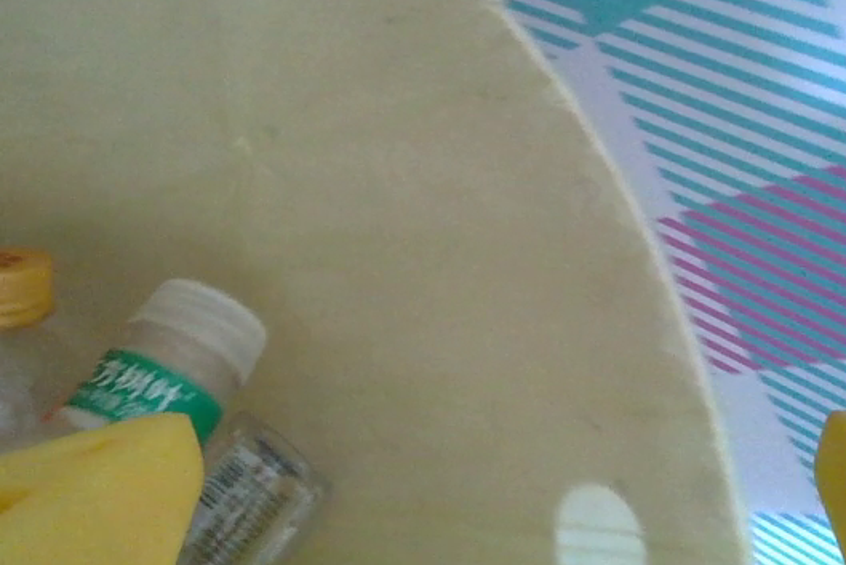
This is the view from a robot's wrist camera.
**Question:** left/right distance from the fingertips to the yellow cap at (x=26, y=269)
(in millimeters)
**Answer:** Left 144 millimeters

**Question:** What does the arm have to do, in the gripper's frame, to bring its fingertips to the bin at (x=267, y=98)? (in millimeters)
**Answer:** Left 59 millimeters, up 28 millimeters and forward 85 millimeters

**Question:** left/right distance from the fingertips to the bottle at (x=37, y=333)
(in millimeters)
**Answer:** Left 156 millimeters

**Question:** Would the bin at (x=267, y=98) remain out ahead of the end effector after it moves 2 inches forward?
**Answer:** Yes

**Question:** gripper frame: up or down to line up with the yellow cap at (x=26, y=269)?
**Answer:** Down

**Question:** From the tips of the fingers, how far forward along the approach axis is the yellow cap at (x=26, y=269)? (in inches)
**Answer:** 3.7 inches

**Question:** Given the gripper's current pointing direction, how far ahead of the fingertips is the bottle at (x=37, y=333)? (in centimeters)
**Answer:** 10.1 centimeters

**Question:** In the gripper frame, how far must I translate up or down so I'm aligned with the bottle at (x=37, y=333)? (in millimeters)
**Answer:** Down 57 millimeters

